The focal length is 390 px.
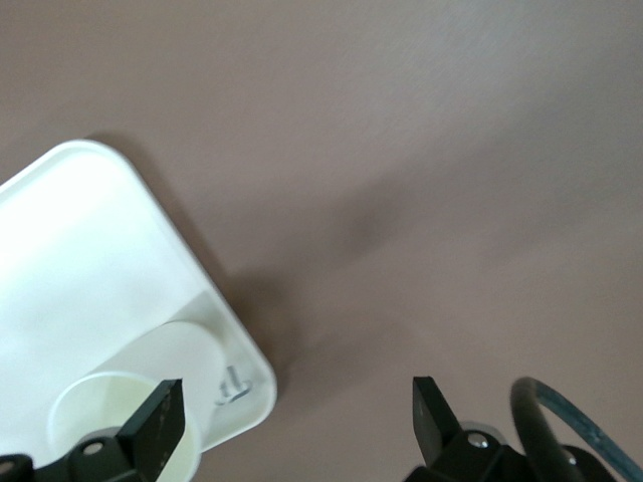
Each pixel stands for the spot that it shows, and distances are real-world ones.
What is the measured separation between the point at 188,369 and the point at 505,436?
224mm

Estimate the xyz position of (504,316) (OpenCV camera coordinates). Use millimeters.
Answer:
(120, 49, 256)

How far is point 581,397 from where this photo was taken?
0.266m

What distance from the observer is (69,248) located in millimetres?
251

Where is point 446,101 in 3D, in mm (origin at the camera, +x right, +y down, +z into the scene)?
(72, -83, 228)

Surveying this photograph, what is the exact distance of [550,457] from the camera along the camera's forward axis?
9.2 centimetres

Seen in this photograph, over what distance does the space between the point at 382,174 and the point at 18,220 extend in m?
0.233

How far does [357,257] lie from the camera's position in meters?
0.250

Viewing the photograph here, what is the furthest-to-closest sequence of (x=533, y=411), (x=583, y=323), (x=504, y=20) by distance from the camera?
1. (x=583, y=323)
2. (x=504, y=20)
3. (x=533, y=411)

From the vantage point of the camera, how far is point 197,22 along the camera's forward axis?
8.75 inches

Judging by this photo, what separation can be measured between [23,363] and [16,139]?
0.510 feet

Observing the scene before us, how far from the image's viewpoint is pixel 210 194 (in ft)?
0.801

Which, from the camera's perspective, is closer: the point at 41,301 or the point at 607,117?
the point at 607,117

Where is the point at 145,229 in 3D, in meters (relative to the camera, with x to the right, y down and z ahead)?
(-0.113, -0.008, 0.246)

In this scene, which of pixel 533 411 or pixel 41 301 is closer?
pixel 533 411

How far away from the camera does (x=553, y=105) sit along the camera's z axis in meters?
0.226

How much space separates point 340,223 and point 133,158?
0.135 m

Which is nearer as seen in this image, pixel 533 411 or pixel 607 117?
pixel 533 411

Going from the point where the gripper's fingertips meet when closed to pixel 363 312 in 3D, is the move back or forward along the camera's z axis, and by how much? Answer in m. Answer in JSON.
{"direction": "forward", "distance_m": 0.095}

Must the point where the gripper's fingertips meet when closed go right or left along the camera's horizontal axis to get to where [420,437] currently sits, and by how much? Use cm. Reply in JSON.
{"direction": "right", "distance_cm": 4.5}

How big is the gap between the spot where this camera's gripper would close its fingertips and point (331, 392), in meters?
0.119

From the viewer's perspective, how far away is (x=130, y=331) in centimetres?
26.3

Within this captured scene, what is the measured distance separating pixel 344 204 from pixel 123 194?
0.138 meters

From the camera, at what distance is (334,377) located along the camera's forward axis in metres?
0.270

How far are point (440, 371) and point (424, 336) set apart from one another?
2.8cm

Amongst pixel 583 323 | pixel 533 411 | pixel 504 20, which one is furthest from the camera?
pixel 583 323

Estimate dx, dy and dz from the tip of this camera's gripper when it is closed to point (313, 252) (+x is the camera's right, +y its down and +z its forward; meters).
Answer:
(0.004, -0.053, 0.087)
